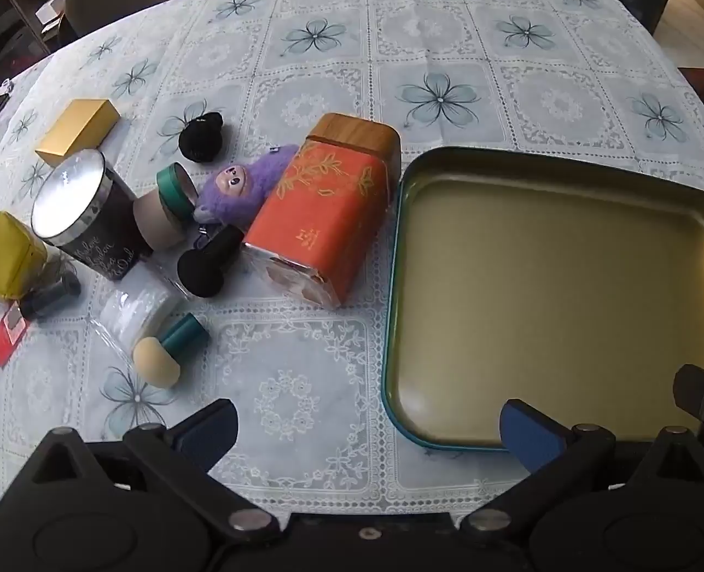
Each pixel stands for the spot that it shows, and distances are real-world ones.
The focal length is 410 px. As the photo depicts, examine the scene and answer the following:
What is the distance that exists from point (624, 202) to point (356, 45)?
1.044ft

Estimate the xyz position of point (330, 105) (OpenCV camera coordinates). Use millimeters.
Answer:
(-22, -171, 362)

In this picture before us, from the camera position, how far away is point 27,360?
0.30 m

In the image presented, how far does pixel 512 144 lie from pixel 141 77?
0.46 m

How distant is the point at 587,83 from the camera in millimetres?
347

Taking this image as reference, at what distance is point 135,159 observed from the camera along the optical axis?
0.38 metres

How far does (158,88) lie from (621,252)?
520mm

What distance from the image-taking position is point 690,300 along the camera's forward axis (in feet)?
0.81

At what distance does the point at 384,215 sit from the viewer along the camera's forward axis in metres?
0.28

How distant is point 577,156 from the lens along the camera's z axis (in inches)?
12.24

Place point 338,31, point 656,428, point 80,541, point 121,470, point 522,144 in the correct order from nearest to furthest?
point 80,541 → point 121,470 → point 656,428 → point 522,144 → point 338,31

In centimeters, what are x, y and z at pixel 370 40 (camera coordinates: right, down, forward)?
(1.8, -27.6, 39.9)

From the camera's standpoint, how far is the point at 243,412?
26.5 cm

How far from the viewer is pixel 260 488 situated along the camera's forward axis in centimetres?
24.4

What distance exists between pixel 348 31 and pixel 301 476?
0.45 meters

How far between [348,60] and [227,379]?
1.097ft

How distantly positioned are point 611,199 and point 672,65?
0.31 m

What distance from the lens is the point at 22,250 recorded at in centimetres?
27.9

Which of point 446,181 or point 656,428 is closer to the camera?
point 656,428

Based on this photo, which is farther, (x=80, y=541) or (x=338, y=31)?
(x=338, y=31)

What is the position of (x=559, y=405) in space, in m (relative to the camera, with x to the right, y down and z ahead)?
(0.137, 0.078, 0.237)

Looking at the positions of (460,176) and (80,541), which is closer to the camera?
(80,541)

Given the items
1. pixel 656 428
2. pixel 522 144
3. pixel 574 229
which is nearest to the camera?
pixel 656 428
